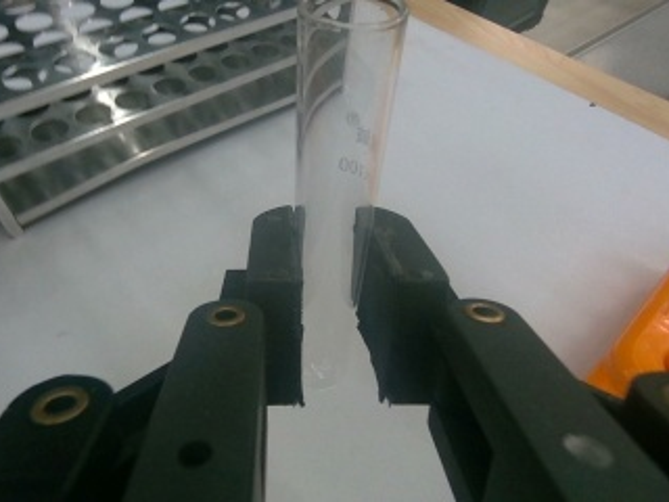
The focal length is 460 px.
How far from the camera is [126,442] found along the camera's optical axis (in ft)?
0.20

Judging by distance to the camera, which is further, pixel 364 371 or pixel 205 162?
pixel 205 162

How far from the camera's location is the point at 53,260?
219 mm

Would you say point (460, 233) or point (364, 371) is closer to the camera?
point (364, 371)

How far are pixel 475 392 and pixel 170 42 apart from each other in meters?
0.23

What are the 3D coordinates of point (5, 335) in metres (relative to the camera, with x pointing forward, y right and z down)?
(0.191, -0.149, 0.038)

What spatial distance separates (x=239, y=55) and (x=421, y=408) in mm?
226

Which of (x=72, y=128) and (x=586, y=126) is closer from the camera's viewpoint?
(x=72, y=128)

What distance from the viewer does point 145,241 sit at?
233 millimetres

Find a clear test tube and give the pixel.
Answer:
(343,157)

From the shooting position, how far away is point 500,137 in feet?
1.07

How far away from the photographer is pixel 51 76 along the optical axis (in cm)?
19.8

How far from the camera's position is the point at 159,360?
194mm

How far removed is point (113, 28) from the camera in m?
0.23

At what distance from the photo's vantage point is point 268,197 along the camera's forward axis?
0.26 metres

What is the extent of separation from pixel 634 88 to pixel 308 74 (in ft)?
1.52

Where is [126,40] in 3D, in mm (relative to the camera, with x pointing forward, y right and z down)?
(223, -107, -108)

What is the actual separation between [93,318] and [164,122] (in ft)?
0.39
